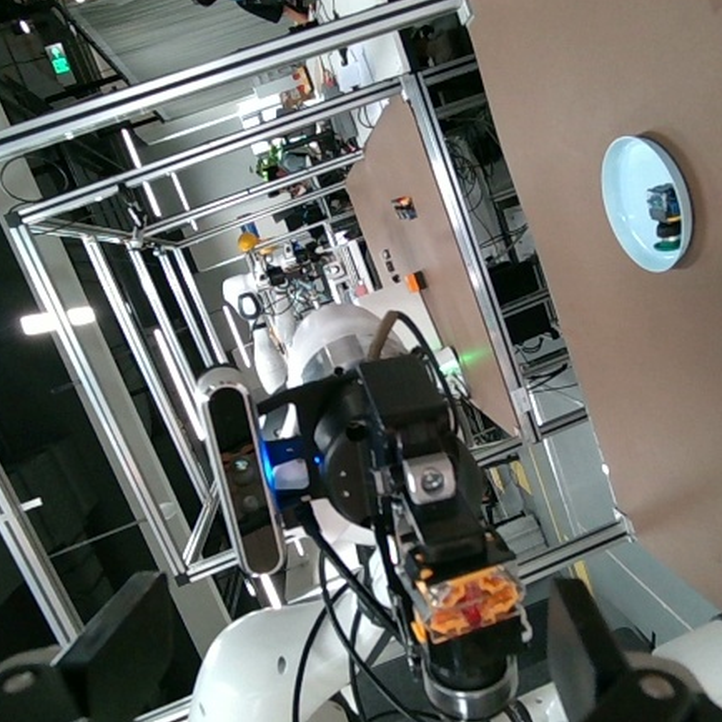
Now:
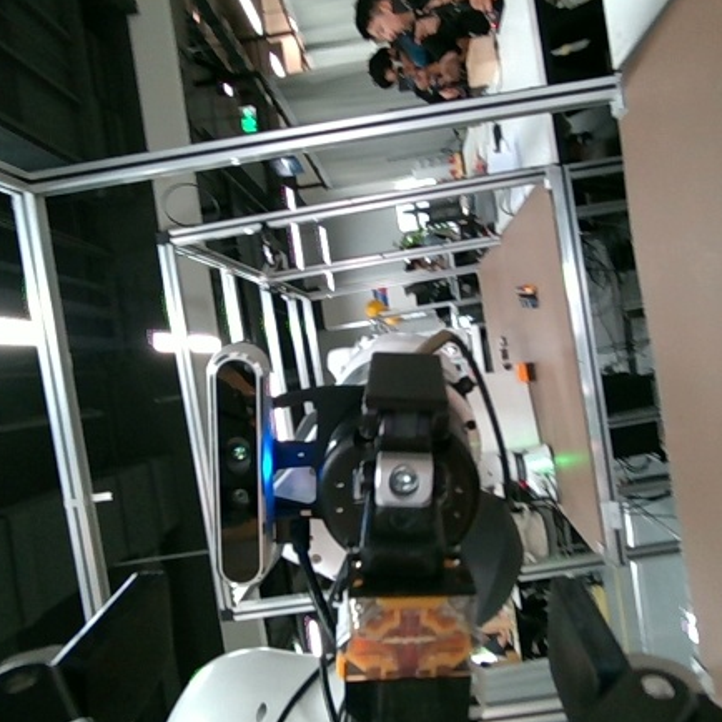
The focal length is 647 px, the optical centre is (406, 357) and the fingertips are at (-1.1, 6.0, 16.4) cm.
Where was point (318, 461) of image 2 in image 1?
[309, 454]
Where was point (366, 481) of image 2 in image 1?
[397, 484]
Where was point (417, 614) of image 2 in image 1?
[476, 583]
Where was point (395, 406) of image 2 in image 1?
[406, 420]
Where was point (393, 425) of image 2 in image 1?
[407, 435]
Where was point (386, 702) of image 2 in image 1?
[464, 650]
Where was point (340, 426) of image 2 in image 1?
[324, 421]
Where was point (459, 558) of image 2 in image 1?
[489, 530]
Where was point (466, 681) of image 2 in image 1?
[517, 618]
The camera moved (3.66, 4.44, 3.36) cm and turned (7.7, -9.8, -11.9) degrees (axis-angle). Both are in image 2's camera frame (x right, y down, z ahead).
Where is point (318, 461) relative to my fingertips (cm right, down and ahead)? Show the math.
Same point in image 1: (309, 454)
Lens distortion: small
With the camera's turn undone = (309, 454) rotated by (-7.7, 9.8, 11.9) degrees = (391, 532)
Parallax in x = 391 − 318 = 73 px
Pixels from centre = 391 − 406 = -15 px
Depth = (focal length × move right − pixels from centre × move ahead) ÷ parallax = (647 × 3.66 − (-15) × 3.36) ÷ 73 = (2368.02 − (-50.4)) ÷ 73 = 2418.42 ÷ 73 = 33.1 cm
Right of the camera = (x − centre x) × depth ÷ focal length = (318 − 406) × 33.1 ÷ 647 = -4.5 cm
Down from the camera = (y − centre y) × depth ÷ focal length = (461 − 357) × 33.1 ÷ 647 = 5.3 cm
Offset = (right, down, depth) − fingertips = (-4.5, 5.3, 33.1) − (-1.1, 6.0, 16.4) = (-3.4, -0.7, 16.7) cm
Is that point where the fingertips would close? no
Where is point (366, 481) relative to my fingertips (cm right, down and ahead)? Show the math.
Same point in image 1: (397, 484)
Lens distortion: small
With the camera's turn undone = (397, 484) rotated by (-7.7, 9.8, 11.9) degrees = (473, 585)
Parallax in x = 473 − 366 = 107 px
Pixels from centre = 473 − 406 = 67 px
Depth = (focal length × move right − pixels from centre × move ahead) ÷ parallax = (647 × 3.66 − 67 × 3.36) ÷ 107 = (2368.02 − 225.12) ÷ 107 = 2142.9 ÷ 107 = 20.0 cm
Right of the camera = (x − centre x) × depth ÷ focal length = (366 − 406) × 20.0 ÷ 647 = -1.2 cm
Down from the camera = (y − centre y) × depth ÷ focal length = (481 − 357) × 20.0 ÷ 647 = 3.8 cm
Offset = (right, down, depth) − fingertips = (-1.2, 3.8, 20.0) − (-1.1, 6.0, 16.4) = (-0.1, -2.2, 3.6) cm
Is that point where the fingertips would close? no
